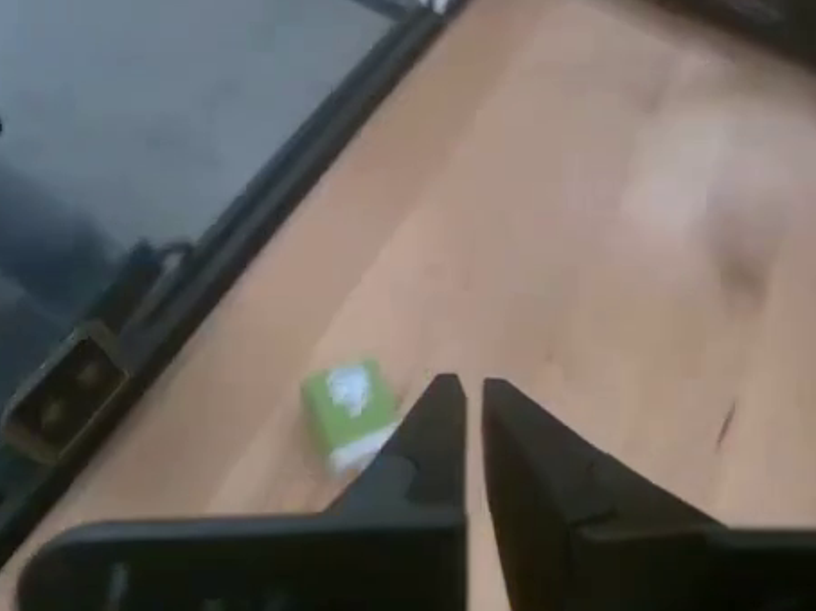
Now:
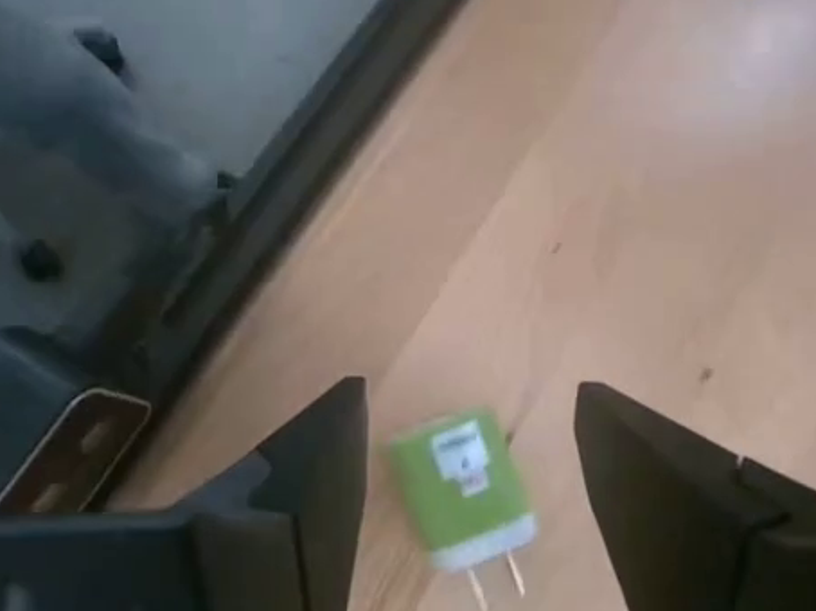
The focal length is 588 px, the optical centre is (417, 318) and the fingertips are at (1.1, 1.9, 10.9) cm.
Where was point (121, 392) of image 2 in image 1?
[108, 352]
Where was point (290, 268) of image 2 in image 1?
[240, 285]
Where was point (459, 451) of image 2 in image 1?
[345, 385]
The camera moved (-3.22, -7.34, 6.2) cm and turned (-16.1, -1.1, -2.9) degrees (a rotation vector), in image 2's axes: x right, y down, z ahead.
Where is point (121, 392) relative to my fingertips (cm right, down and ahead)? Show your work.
Same point in image 1: (108, 352)
Lens distortion: small
With the camera's turn undone = (108, 352) rotated by (16.1, 1.1, 2.9) degrees = (117, 169)
Disparity in y = 169 - 392 = -223 px
Pixels from centre = 169 - 318 = -149 px
Depth = (focal length · move down - pixels from centre · move ahead) / disparity = (588 · (-7.34) - (-149) · 6.2) / (-223) = (-4315.92 - (-923.8)) / (-223) = -3392.12 / (-223) = 15.2 cm
Right of the camera = (x - centre x) · depth / focal length = (121 - 417) · 15.2 / 588 = -7.7 cm
Down from the camera = (y - centre y) · depth / focal length = (392 - 318) · 15.2 / 588 = 1.9 cm
From the fingertips = (right, down, depth) - fingertips = (-7.7, 1.9, 15.2) - (1.1, 1.9, 10.9) = (-8.8, 0.0, 4.3) cm
Between the fingers? no
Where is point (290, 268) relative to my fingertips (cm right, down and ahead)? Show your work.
Same point in image 1: (240, 285)
Lens distortion: small
With the camera's turn undone = (240, 285) rotated by (16.1, 1.1, 2.9) degrees = (248, 103)
Disparity in y = 103 - 268 = -165 px
Pixels from centre = 103 - 318 = -215 px
Depth = (focal length · move down - pixels from centre · move ahead) / disparity = (588 · (-7.34) - (-215) · 6.2) / (-165) = (-4315.92 - (-1333)) / (-165) = -2982.92 / (-165) = 18.1 cm
Right of the camera = (x - centre x) · depth / focal length = (290 - 417) · 18.1 / 588 = -3.9 cm
Down from the camera = (y - centre y) · depth / focal length = (268 - 318) · 18.1 / 588 = -1.5 cm
From the fingertips = (right, down, depth) - fingertips = (-3.9, -1.5, 18.1) - (1.1, 1.9, 10.9) = (-5.0, -3.4, 7.2) cm
Between the fingers? no
